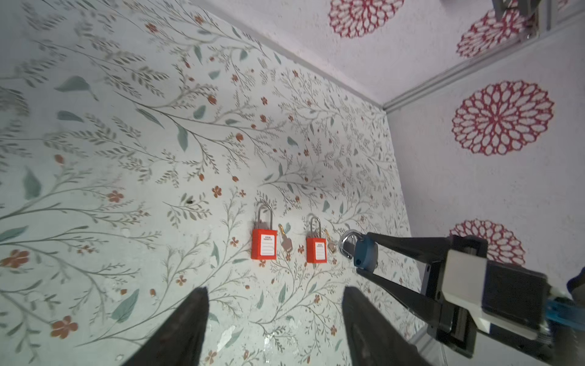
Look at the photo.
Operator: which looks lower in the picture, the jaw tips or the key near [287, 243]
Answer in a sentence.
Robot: In the picture, the jaw tips appear lower than the key near [287, 243].
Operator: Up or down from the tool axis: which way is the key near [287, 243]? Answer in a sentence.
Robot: In the end effector's frame, the vertical direction toward the key near [287, 243] is down.
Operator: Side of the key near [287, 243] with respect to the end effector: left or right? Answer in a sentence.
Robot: The lateral correction needed for the key near [287, 243] is to the right.
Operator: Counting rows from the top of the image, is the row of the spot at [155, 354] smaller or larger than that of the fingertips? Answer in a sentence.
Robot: The row number is larger for the spot at [155, 354].
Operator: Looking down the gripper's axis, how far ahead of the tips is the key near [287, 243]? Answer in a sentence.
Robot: The remaining forward travel before the fingers are even with the key near [287, 243] is 23.4 cm.
